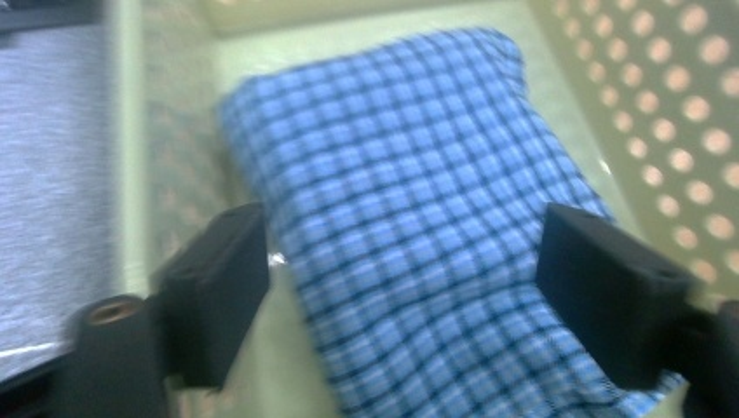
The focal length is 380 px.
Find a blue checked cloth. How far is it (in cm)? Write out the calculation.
Pixel: (403, 161)
Opposite edges: (304, 305), (588, 187)
Size in pixels = √((588 − 304)² + (305 − 187)²) = 308 px
True size ≈ 12.2 cm
Depth = focal length × true size ÷ size in pixels = 380 × 12.2 ÷ 308 = 15.1 cm
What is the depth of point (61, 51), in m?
0.97
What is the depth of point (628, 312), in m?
0.07
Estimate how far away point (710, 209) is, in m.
0.15
